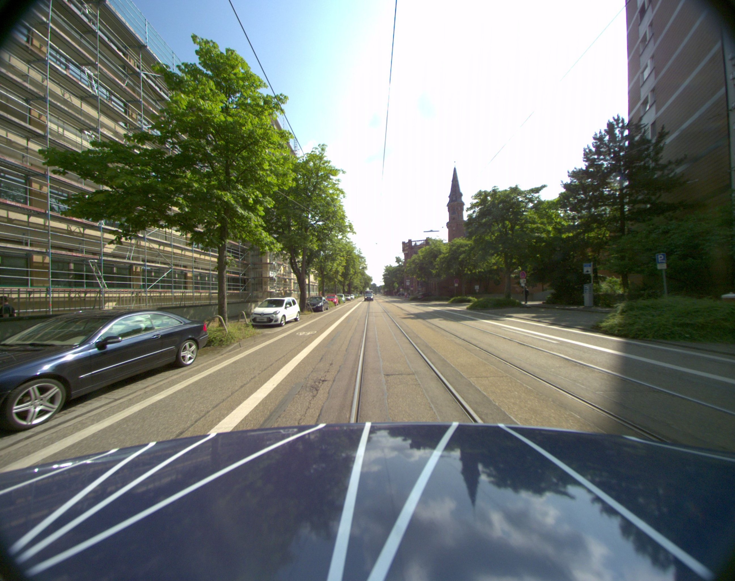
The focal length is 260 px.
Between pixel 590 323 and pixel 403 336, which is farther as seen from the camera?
pixel 590 323

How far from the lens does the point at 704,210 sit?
15.5 metres

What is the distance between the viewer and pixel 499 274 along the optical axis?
132ft

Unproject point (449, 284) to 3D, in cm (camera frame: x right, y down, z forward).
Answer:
(1696, -181, 5430)

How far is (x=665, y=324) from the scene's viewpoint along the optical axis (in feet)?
25.3

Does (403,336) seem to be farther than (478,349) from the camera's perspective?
Yes

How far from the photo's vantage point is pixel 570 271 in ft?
67.6

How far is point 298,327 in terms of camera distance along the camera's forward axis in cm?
1358

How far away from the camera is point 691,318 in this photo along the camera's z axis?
7.29 m

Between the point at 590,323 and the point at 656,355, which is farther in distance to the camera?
the point at 590,323

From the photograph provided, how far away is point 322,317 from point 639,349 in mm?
15480

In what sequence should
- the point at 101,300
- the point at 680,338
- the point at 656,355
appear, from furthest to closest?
the point at 101,300 → the point at 680,338 → the point at 656,355

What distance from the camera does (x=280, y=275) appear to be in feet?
141

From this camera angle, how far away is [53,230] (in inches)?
583

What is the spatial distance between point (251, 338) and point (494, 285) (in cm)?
5031

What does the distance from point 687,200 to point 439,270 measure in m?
28.9

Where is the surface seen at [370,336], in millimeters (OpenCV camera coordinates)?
(56, 1589, 9444)

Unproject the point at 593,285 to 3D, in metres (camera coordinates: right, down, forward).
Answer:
(17.02, -0.60, 19.56)

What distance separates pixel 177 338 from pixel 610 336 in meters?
12.9

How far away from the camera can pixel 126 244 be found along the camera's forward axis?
754 inches

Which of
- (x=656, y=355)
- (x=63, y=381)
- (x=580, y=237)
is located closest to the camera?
(x=63, y=381)

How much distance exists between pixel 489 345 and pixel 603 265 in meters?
16.9

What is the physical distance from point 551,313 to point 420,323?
9.30 m
